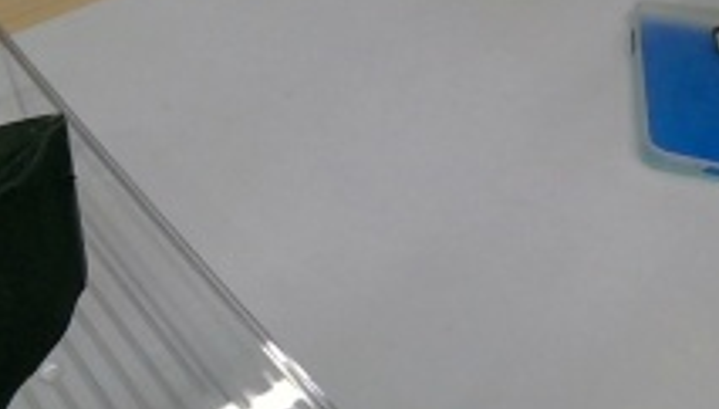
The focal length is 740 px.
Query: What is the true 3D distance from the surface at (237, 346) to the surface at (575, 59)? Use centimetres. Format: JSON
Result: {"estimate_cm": 26.3}
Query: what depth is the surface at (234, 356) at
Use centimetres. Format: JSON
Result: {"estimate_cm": 29.8}
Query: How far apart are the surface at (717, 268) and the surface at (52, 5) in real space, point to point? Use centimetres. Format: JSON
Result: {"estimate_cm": 42.5}
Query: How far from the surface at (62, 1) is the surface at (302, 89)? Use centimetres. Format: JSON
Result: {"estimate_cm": 19.6}
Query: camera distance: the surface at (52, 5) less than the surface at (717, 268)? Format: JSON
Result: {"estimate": false}
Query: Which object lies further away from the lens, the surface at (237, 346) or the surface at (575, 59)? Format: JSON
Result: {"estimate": "surface at (575, 59)"}
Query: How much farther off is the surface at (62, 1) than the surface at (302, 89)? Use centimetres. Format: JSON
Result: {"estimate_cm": 7.8}
